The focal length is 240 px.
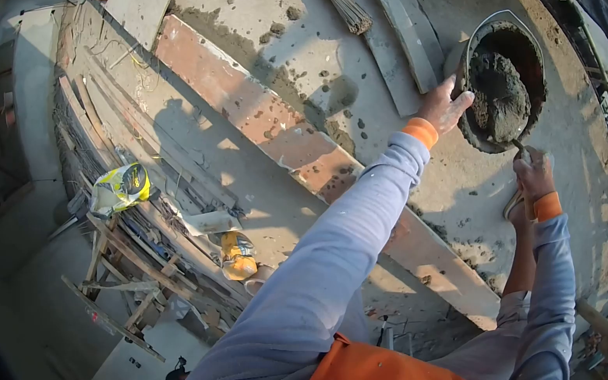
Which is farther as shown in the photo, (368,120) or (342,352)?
(368,120)

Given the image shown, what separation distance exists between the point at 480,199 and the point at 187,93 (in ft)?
4.54

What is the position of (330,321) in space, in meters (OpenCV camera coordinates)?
(0.025, 0.138, 0.222)

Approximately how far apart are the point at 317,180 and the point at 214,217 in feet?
3.29

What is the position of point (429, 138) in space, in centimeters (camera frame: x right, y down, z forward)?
(18.5, -7.6, 31.3)

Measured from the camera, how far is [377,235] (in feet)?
1.01

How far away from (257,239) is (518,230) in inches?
52.41

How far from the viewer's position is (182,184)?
4.508ft

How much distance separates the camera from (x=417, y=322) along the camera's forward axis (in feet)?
4.52

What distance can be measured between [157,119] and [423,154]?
5.136 feet

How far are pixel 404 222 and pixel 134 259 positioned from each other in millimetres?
1911

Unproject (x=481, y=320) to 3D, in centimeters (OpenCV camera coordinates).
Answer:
(69.6, 54.5, 65.8)

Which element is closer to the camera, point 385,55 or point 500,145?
point 500,145

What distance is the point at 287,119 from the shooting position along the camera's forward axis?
553mm

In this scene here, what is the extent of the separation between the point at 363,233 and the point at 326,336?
0.454 feet

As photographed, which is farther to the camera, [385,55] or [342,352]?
[385,55]

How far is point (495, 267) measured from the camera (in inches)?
24.90

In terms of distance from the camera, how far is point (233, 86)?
562mm

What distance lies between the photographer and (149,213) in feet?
5.35

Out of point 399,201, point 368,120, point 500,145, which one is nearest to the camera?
point 399,201

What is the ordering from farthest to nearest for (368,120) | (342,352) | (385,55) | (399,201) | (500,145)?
(368,120) → (385,55) → (500,145) → (399,201) → (342,352)

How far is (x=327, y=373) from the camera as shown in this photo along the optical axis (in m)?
0.19

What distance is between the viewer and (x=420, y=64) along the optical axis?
400 millimetres
